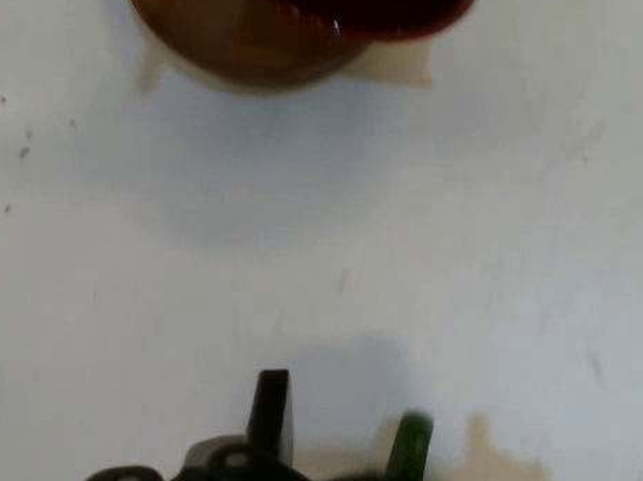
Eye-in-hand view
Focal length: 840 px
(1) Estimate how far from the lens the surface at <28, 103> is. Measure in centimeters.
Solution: Somewhere near 43 centimeters.
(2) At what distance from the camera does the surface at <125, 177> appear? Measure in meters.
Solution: I'd estimate 0.41 meters.
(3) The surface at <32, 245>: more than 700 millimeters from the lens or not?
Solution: No.
